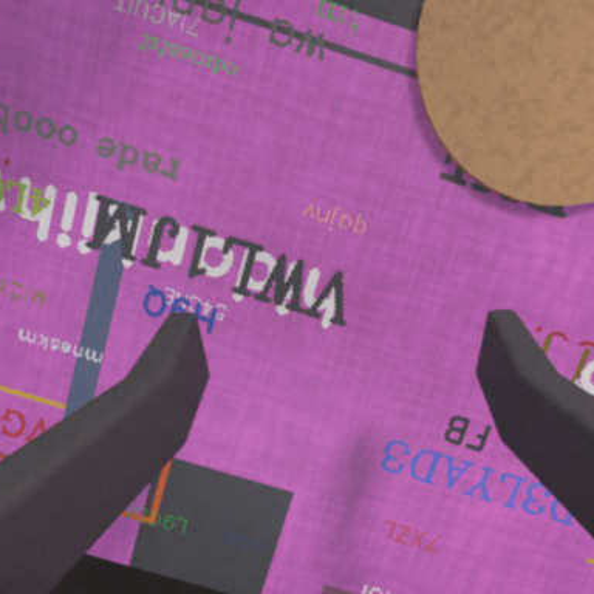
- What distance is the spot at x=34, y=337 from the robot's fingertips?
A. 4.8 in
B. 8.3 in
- A
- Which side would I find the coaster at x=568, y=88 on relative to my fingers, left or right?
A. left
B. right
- B
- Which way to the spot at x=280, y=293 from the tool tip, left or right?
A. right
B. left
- B
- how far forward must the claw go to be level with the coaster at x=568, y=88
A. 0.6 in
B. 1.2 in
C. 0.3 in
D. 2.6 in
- D
